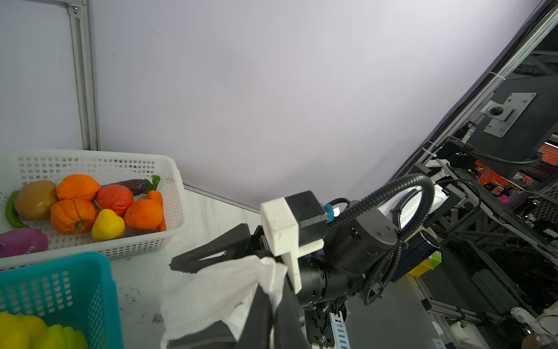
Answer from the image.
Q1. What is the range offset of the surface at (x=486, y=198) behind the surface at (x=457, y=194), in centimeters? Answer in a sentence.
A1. The difference in camera distance, the surface at (x=486, y=198) minus the surface at (x=457, y=194), is 21.0 centimetres.

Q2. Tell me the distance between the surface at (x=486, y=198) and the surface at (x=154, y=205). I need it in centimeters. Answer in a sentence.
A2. The direct distance between the surface at (x=486, y=198) and the surface at (x=154, y=205) works out to 92.7 centimetres.

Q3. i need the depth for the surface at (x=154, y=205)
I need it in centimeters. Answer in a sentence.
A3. The camera sees the surface at (x=154, y=205) at a depth of 47.7 centimetres.

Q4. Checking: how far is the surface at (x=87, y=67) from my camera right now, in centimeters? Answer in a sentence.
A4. The camera's distance to the surface at (x=87, y=67) comes out to 51.3 centimetres.

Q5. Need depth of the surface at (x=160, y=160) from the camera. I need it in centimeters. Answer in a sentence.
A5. The estimated depth of the surface at (x=160, y=160) from the camera is 57.1 centimetres.

